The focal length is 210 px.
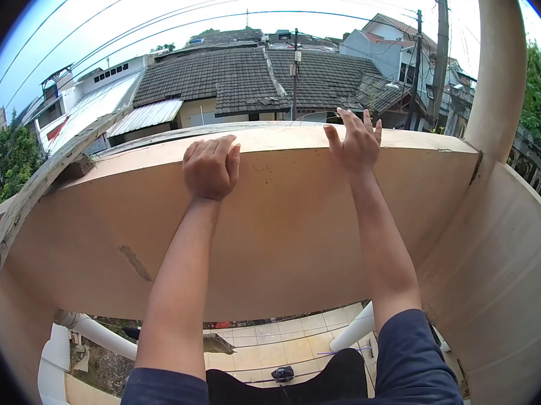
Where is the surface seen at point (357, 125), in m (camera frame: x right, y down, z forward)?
(0.178, -0.161, 0.380)

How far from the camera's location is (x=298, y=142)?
405 millimetres

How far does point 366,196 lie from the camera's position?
358 mm

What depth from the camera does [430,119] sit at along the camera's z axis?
2.799m

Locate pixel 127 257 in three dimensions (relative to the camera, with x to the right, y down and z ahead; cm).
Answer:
(-44.9, 16.8, 51.7)

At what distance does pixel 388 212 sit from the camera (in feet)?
1.131

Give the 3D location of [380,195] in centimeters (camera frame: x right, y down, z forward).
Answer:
(21.1, -1.4, 35.7)

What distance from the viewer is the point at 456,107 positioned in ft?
5.826

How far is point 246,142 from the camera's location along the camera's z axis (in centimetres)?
41.2

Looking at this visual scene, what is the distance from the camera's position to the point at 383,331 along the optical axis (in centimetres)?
24.7

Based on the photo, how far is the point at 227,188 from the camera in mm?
370

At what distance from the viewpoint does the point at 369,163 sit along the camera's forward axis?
373 mm
